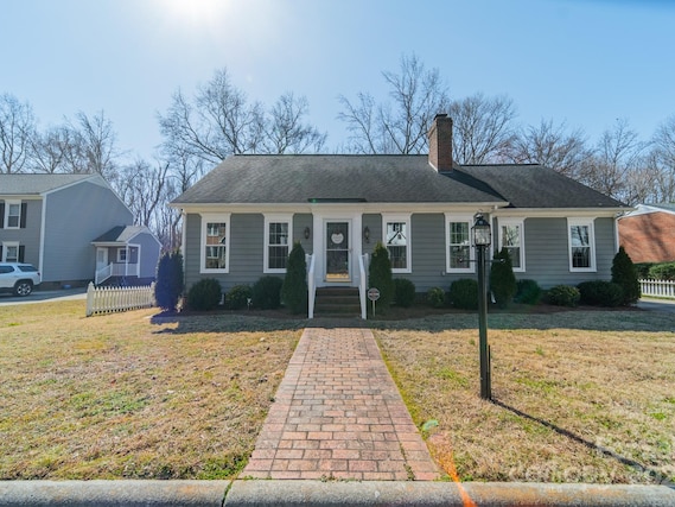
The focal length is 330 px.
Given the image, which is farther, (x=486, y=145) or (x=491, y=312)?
(x=486, y=145)

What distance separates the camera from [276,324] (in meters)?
8.07

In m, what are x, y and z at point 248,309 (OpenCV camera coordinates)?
(-2.72, 1.70, 10.26)

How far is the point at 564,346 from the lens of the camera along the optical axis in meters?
6.14

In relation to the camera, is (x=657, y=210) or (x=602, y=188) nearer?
(x=657, y=210)

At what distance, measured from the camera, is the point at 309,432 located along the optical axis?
3.00 meters

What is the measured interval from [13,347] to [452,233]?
36.7 ft

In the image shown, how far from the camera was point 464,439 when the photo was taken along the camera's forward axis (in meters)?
2.85

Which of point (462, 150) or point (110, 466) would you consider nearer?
point (110, 466)

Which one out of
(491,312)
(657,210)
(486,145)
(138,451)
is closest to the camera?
(138,451)

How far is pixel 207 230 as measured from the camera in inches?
438

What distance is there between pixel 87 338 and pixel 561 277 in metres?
13.5

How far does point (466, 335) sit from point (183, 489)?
600 centimetres

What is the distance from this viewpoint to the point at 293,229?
11.1m

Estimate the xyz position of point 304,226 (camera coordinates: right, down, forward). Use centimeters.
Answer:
(-109, -91, 1105)

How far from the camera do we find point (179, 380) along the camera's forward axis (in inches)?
172

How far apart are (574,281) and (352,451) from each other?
11.7 metres

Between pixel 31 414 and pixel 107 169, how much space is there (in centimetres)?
3654

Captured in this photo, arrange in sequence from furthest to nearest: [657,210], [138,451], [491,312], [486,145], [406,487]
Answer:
[486,145] > [657,210] > [491,312] > [138,451] > [406,487]

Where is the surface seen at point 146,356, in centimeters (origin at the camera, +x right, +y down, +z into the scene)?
(-315, 170, 554)

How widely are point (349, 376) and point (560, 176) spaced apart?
43.3 ft

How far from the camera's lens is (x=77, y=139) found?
31306 millimetres

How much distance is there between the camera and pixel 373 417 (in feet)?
10.8
